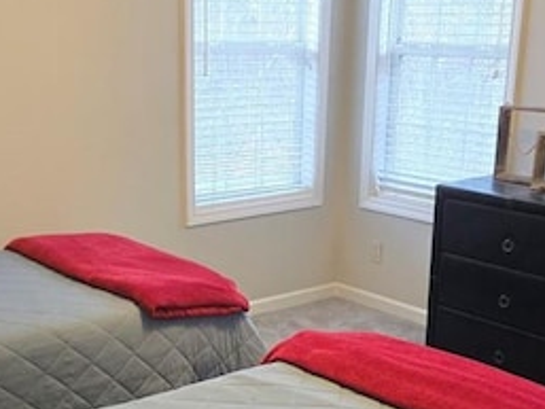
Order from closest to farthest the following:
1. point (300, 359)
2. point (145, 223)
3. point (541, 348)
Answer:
1. point (300, 359)
2. point (541, 348)
3. point (145, 223)

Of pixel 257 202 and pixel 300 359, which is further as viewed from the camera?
pixel 257 202

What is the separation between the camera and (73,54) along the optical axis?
3799 mm

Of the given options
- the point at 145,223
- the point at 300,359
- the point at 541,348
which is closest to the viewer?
the point at 300,359

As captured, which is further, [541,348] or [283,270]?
[283,270]

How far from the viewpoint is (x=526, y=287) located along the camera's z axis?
3.41 m

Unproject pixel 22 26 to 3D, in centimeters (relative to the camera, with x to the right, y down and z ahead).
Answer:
(-95, -67, 365)

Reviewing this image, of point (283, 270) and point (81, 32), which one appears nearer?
point (81, 32)

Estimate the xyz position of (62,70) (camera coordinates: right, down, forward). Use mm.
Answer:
(-826, -519, 3780)

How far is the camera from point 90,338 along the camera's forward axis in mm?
2634

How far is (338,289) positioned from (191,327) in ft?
7.09

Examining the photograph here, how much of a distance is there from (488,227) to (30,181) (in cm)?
177

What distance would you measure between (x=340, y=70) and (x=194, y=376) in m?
2.29

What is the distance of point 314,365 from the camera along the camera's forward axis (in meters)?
2.31

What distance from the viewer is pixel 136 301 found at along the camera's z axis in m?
2.81

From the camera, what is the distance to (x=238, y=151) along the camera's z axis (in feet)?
14.5

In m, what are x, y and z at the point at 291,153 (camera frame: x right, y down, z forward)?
(0.09, -0.24, 4.63)

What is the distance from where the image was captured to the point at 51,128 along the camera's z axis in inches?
149

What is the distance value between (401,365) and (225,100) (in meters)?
2.31

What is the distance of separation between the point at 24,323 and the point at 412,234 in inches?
93.3

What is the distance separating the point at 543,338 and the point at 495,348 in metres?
0.22

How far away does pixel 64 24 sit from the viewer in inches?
148

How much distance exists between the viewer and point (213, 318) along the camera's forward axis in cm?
290
